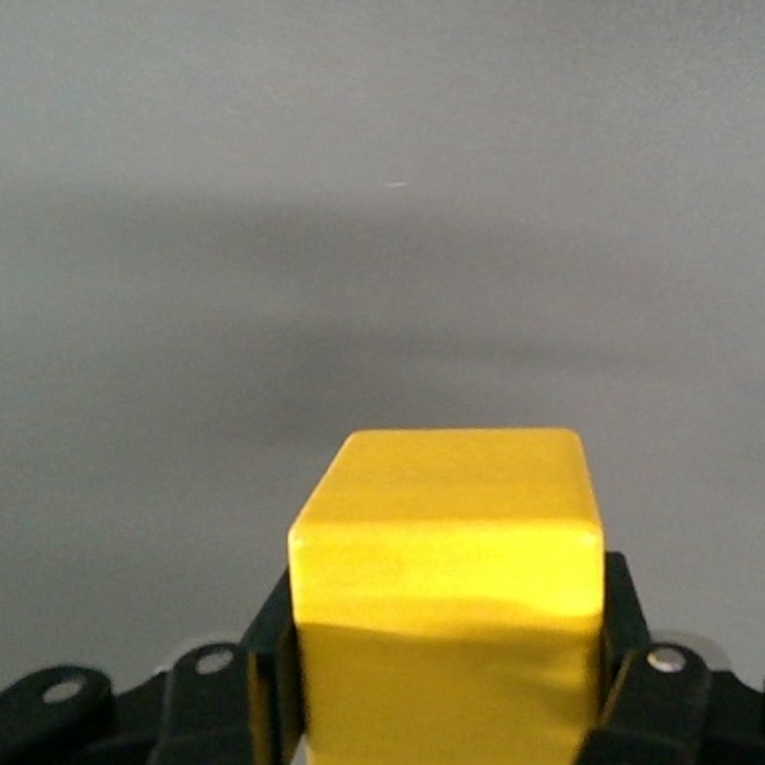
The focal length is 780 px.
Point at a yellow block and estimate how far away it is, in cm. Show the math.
Pixel: (445, 550)
Opposite edges: (294, 612), (600, 612)
Apparent size = 600 − 294 = 306 px
Actual size ≈ 4.8 cm
Depth = focal length × actual size / apparent size = 780 × 4.8 / 306 = 12.2 cm
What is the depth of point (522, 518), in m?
0.123
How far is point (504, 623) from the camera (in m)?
0.122
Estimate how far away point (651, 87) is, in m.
0.311
